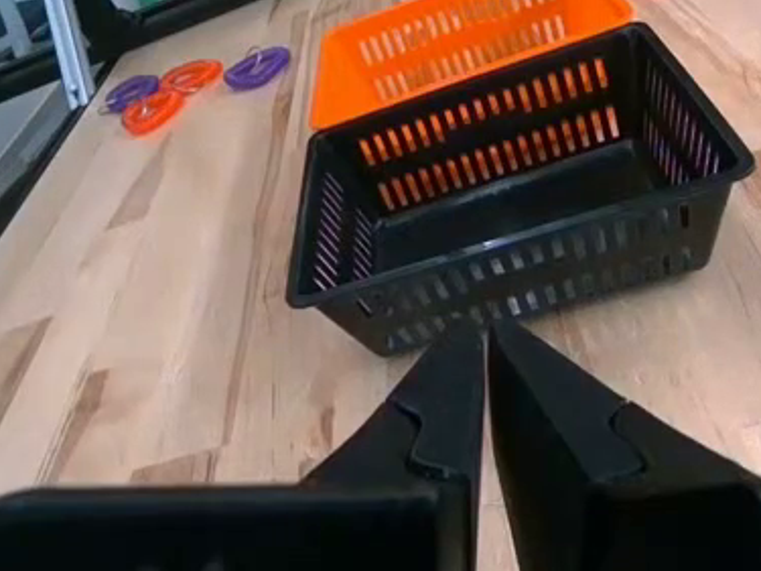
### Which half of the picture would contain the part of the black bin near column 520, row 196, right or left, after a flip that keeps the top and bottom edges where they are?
left

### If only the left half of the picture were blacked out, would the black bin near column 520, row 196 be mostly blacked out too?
no

